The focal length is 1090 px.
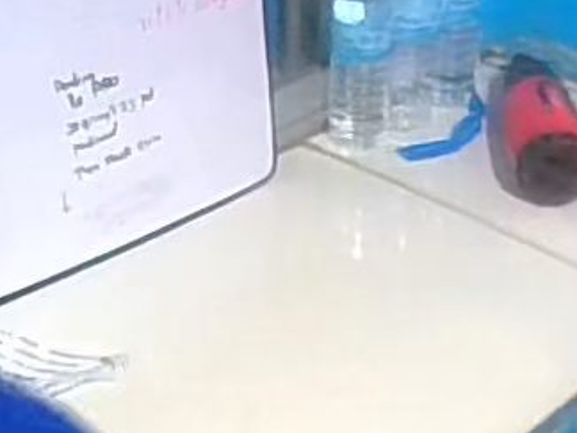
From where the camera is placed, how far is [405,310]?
126.6 cm

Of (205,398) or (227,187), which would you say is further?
(205,398)

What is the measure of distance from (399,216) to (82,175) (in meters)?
0.428

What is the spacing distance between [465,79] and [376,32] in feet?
0.539

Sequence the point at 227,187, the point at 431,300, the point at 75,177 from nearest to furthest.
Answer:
the point at 75,177, the point at 227,187, the point at 431,300

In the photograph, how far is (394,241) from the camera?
125.6 cm

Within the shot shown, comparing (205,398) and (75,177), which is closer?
(75,177)

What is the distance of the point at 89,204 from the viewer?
964 millimetres

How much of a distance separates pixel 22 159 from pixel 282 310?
0.460 meters

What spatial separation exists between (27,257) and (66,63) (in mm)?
178

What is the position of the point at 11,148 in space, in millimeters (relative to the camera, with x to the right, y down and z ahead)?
(-232, -57, 888)

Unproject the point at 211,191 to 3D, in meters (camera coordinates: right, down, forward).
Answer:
(-0.077, -0.024, 1.064)

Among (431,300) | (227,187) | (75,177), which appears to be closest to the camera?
(75,177)

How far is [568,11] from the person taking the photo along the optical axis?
125.5cm

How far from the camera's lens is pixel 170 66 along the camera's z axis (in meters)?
0.977

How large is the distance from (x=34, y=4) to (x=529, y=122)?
0.484 m

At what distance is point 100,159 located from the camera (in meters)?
0.956

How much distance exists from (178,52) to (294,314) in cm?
40.8

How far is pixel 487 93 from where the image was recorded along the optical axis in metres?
1.255

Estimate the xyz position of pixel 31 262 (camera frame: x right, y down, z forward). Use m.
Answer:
(-0.229, 0.042, 0.945)

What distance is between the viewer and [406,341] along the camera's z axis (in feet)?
4.180

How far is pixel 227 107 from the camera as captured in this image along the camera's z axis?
3.404ft

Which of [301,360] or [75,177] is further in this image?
[301,360]
